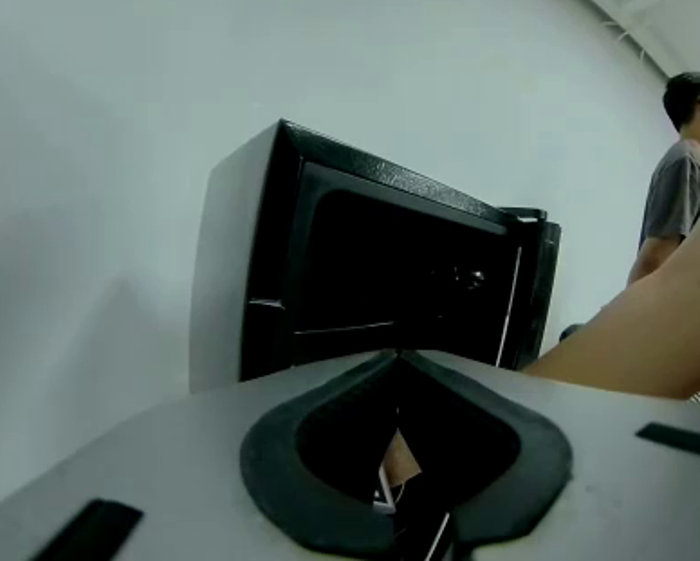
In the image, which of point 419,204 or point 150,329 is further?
point 150,329

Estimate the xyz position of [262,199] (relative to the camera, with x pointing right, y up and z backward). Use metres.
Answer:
(-0.050, 0.044, -0.147)

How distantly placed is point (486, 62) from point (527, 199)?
658 millimetres

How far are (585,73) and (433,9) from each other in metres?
1.03

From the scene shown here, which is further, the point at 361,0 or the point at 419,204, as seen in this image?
the point at 361,0

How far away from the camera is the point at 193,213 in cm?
72.3

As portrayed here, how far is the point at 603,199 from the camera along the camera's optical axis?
1107 millimetres

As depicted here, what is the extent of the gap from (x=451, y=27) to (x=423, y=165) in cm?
65.4

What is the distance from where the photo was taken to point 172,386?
0.82 m

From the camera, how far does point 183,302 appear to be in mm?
778

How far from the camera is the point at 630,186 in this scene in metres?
1.13

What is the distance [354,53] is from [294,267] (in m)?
1.00

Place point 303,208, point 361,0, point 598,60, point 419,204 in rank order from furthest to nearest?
point 598,60, point 361,0, point 419,204, point 303,208

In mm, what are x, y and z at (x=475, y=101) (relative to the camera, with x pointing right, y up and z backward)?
(501, 716, -871)

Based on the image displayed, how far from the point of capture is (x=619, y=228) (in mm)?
1176

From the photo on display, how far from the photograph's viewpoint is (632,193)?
1.15 meters

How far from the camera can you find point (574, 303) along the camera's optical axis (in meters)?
1.22
